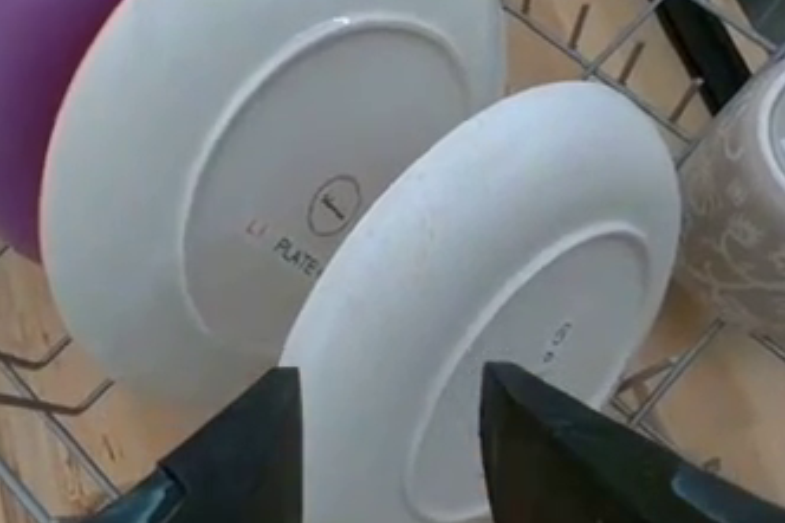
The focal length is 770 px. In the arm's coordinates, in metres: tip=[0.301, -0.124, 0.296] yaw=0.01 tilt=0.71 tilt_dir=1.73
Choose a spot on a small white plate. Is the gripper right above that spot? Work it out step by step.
Small white plate: at (483, 306)
Spot straight below the gripper: (403, 485)
Gap right in the picture ~ 0.025 m
Gap up in the picture ~ 0.047 m
Picture right, in the arm's axes = (cos(yaw), sin(yaw)) = (cos(0.01), sin(0.01)) = (1.000, 0.010)
Picture up, in the arm's axes = (-sin(yaw), cos(yaw)) = (-0.010, 1.000)
Move = gap right * picture right + gap up * picture up = 0.025 * (1.000, 0.010) + 0.047 * (-0.010, 1.000) = (0.025, 0.047) m
Goal = tip + move = (0.301, -0.124) + (0.025, 0.047) = (0.326, -0.077) m
Length of the move = sqrt(0.025**2 + 0.047**2) = 0.053 m
Lined up (within 0.02 m)? 0.053 >= 0.02, so no
